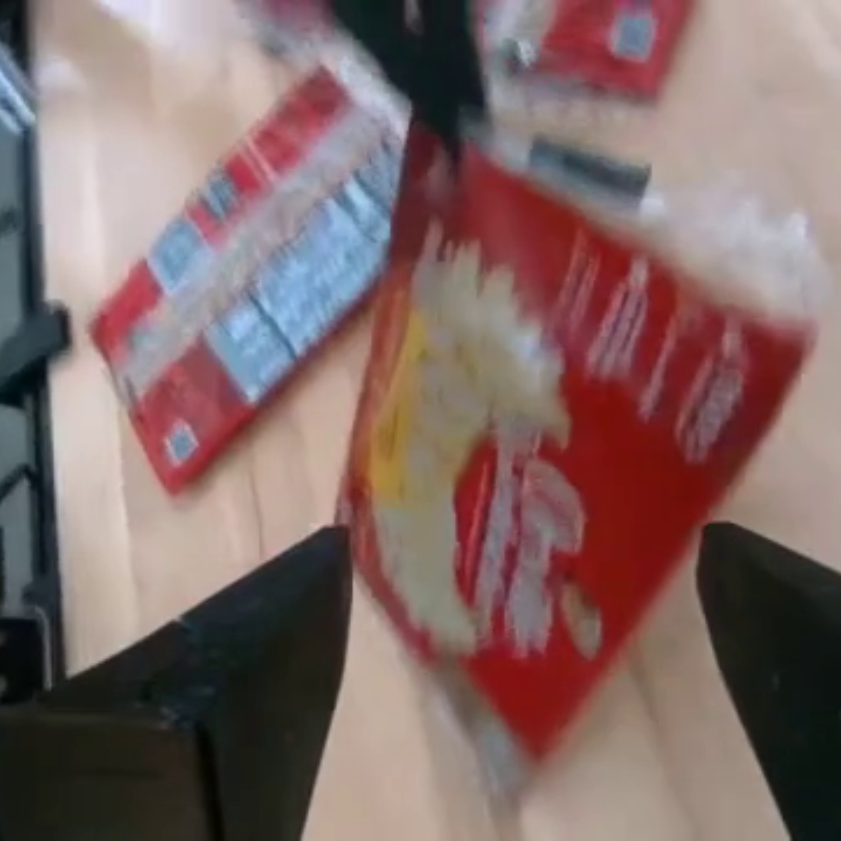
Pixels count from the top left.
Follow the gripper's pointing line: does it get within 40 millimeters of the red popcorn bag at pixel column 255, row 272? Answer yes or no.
No
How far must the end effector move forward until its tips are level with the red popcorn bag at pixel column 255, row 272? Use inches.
~7.9 inches
